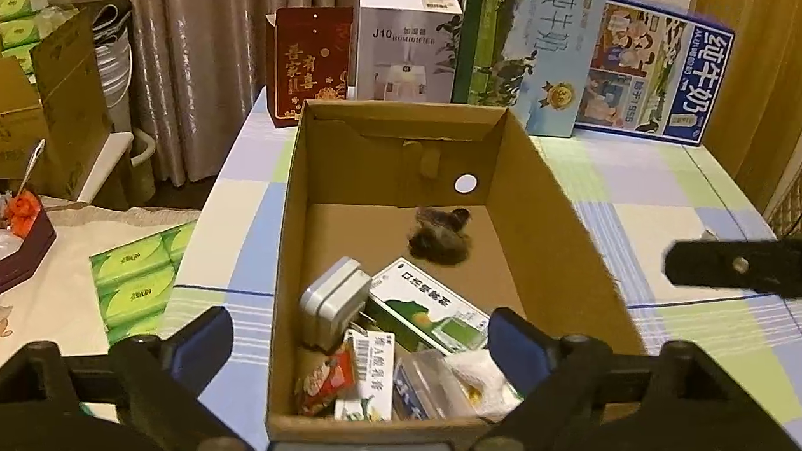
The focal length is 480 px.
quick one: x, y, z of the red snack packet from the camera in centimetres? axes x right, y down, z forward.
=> (-3.0, 13.0, 32.3)
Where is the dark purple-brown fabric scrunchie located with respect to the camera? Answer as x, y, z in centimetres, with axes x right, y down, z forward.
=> (7.7, 3.7, 46.8)
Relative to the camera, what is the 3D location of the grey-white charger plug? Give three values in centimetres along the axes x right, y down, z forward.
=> (-1.9, 7.6, 34.8)
